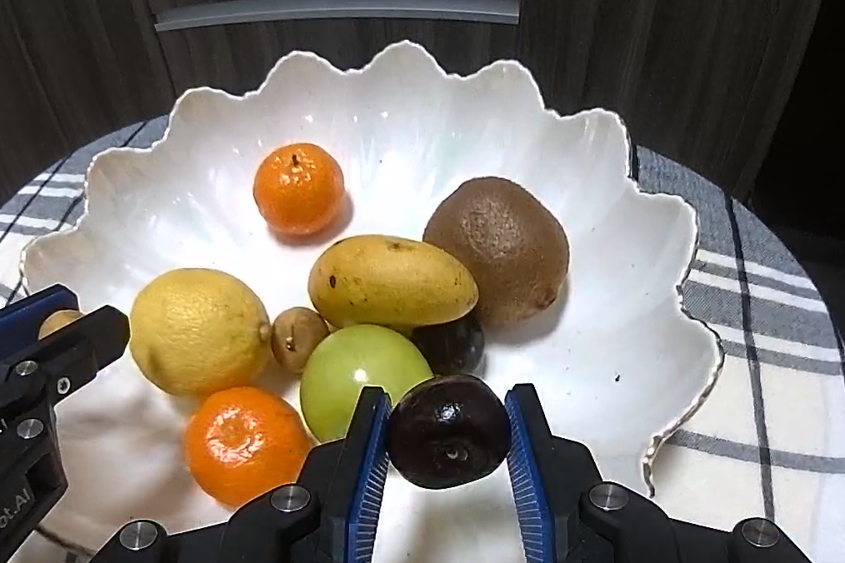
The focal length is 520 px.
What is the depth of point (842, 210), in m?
0.51
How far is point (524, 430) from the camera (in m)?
0.10
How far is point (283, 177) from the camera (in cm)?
23.2
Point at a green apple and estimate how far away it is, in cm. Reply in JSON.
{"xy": [356, 372], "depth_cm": 16.0}
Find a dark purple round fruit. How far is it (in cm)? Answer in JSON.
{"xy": [449, 430], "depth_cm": 10.4}
